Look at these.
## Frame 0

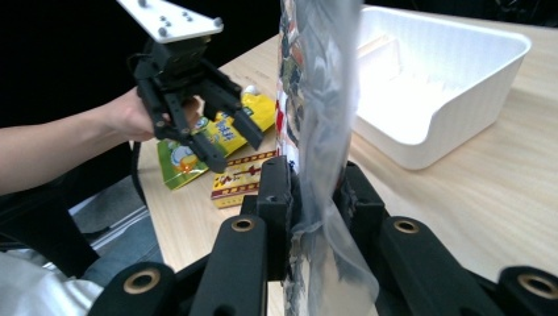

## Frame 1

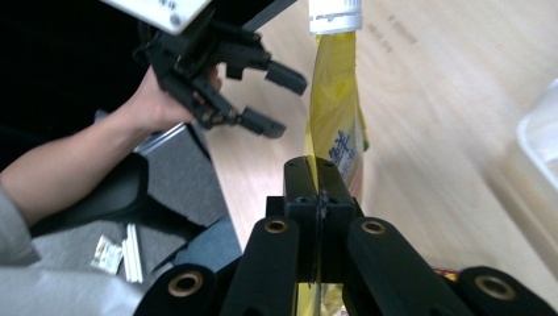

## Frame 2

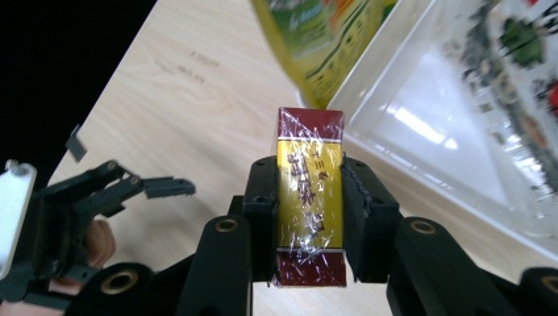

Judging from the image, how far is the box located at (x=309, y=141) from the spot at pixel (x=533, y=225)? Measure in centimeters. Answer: 20.0 cm
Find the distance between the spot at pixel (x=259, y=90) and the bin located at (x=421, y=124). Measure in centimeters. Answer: 17.0 cm
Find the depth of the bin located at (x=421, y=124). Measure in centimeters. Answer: 25.1 cm
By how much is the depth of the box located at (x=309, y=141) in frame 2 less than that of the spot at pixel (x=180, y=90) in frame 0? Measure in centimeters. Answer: 17.9 cm
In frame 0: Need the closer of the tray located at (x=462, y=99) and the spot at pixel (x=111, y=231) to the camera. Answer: the tray located at (x=462, y=99)
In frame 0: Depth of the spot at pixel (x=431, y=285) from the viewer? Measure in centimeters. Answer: 5.2 cm
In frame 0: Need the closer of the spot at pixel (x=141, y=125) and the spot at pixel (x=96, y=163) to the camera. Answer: the spot at pixel (x=141, y=125)
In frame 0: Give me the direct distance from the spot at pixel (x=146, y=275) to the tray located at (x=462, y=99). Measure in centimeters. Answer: 27.5 cm
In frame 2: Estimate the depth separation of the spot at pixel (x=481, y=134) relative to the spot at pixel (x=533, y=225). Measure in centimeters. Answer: 3.2 cm
